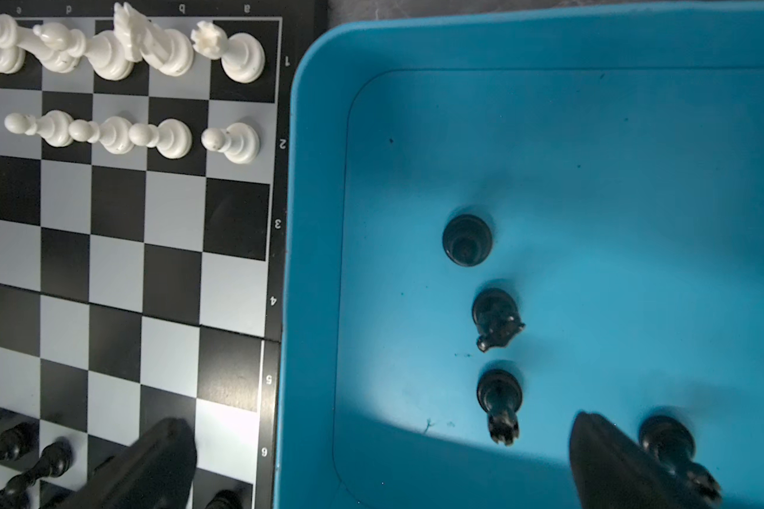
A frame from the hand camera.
How much approach distance remains between the fingertips and the blue tray located at (684, 166)? (Unit: millimeters) Answer: 71
left or right for the blue tray located at (684, 166) Answer: right
From the gripper's perspective, how far above or below its aim is the blue tray located at (684, 166)? (Unit: millimeters) Positive means down. Answer: -37
